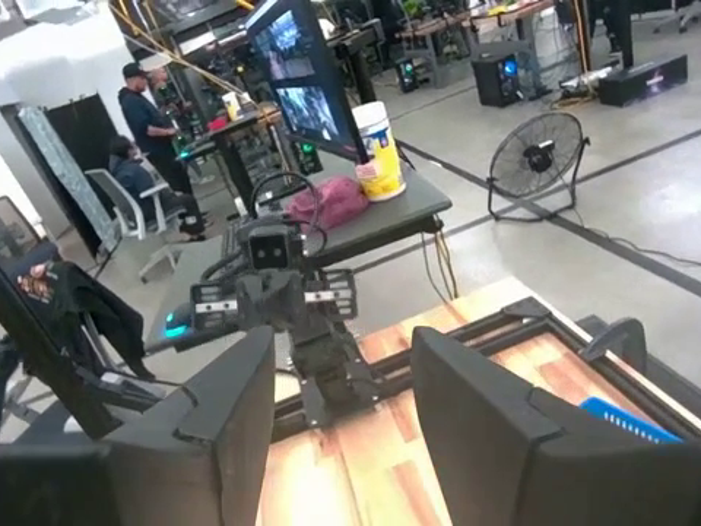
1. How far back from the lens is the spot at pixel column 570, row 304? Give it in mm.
Roughly 2245 mm from the viewpoint.
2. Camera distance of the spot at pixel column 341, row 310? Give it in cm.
53.0 cm or so.
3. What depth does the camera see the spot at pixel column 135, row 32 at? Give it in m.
4.670 m or so.
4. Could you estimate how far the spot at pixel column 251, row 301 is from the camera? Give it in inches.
Roughly 19.3 in from the viewpoint.
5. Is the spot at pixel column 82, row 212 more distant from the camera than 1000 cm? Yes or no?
no
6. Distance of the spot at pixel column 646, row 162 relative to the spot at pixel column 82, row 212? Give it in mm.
About 4996 mm apart.
